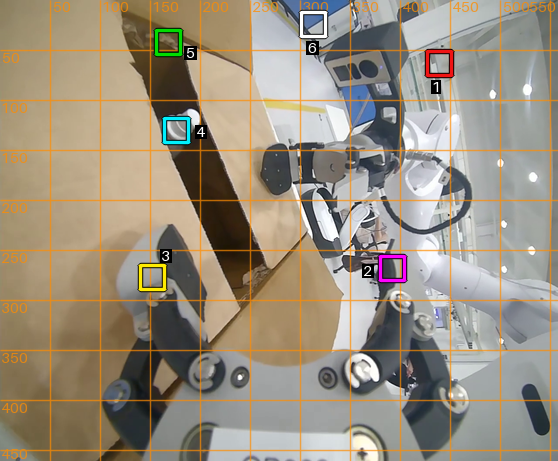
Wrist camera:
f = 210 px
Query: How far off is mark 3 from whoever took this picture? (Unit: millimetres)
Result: Maybe 78 millimeters.
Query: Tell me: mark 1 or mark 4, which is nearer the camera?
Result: Closer: mark 4
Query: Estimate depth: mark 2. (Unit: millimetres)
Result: It's 98 millimeters away.
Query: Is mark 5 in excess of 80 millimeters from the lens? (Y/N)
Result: Y
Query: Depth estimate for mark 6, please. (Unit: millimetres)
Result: It's 3679 millimeters away.
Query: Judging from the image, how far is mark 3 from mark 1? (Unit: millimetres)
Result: Somewhere around 7449 millimeters.
